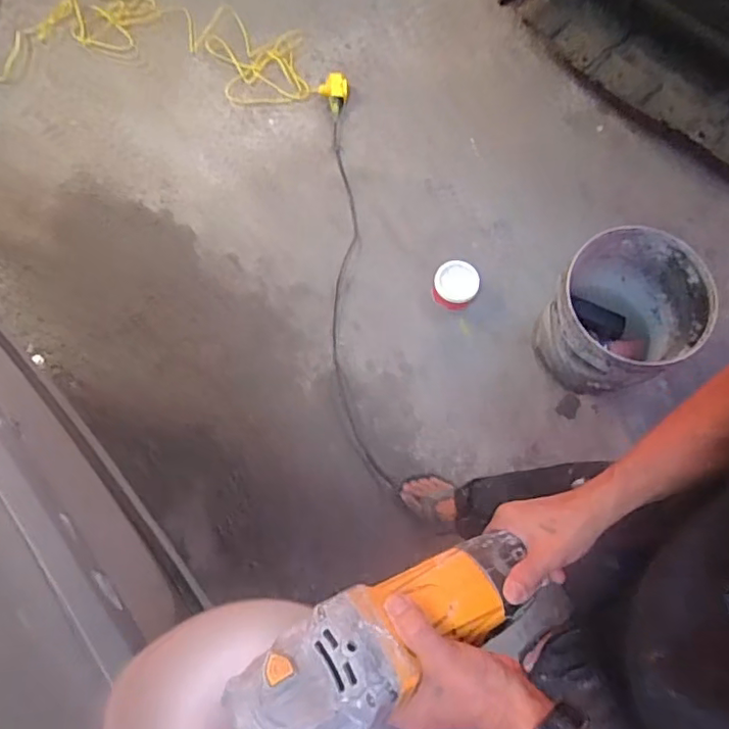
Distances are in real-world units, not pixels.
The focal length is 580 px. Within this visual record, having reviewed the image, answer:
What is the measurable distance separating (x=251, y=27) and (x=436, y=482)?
1410mm

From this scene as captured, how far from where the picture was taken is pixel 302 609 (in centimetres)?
55.1

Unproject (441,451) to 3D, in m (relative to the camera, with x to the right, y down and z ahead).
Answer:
(0.179, 0.203, 1.358)

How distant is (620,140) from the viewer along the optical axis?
5.113 ft

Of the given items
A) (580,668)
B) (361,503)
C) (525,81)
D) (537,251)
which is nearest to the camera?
(580,668)

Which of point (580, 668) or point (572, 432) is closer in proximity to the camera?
point (580, 668)

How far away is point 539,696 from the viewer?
42.2cm

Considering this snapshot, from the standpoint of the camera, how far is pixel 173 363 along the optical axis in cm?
140.9

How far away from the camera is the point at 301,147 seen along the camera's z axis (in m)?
1.594

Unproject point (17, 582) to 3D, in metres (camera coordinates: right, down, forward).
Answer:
(-0.308, 0.194, 0.520)

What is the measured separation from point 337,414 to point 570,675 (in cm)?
74.2

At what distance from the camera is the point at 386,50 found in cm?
172.0

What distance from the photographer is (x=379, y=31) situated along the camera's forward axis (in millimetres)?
1737

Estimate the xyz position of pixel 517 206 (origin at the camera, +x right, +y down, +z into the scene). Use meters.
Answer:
(0.403, -0.416, 1.541)

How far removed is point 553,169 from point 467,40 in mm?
509

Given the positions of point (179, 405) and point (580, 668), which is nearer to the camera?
point (580, 668)

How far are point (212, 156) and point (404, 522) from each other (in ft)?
3.620

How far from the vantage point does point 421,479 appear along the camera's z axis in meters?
1.327

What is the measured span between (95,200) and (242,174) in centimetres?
39.8

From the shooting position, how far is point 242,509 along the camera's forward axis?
125.8cm

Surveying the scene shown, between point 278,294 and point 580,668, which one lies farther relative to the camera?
point 278,294

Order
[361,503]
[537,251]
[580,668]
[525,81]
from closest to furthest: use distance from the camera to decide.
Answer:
1. [580,668]
2. [361,503]
3. [537,251]
4. [525,81]

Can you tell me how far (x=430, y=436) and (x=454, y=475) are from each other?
104mm
